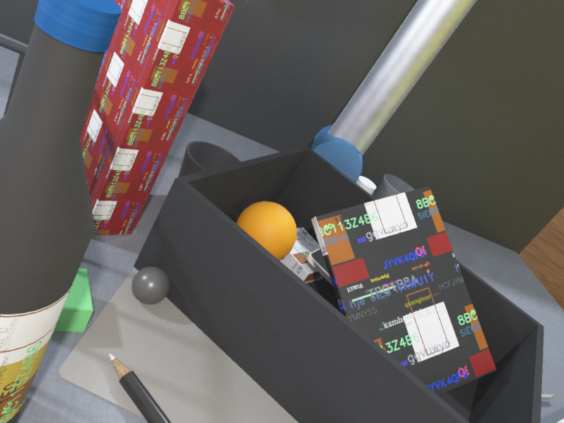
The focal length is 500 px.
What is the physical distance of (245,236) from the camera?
18.24 inches

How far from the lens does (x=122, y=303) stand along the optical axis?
48.9 centimetres

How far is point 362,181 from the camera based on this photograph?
2.430 feet

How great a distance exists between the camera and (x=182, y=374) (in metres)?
0.457

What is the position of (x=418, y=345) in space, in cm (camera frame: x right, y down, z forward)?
(15.0, 14.7, 54.9)

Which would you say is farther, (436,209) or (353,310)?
(436,209)

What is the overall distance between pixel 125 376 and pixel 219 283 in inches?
4.75

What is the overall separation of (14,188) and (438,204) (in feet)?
3.379

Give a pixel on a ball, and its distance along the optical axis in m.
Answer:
[150,285], 0.483 m

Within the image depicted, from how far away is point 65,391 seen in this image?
39.2 centimetres

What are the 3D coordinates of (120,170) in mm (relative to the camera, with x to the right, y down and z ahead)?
(-163, -42, 507)

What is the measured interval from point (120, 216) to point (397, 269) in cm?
31.5

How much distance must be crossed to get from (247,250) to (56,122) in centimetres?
26.5

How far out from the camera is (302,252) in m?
0.684

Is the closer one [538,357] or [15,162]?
[15,162]

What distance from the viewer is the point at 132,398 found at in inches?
15.98

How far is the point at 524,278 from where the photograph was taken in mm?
1129

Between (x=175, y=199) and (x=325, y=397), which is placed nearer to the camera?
(x=325, y=397)

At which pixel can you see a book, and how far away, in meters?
[405,287], 0.561 meters
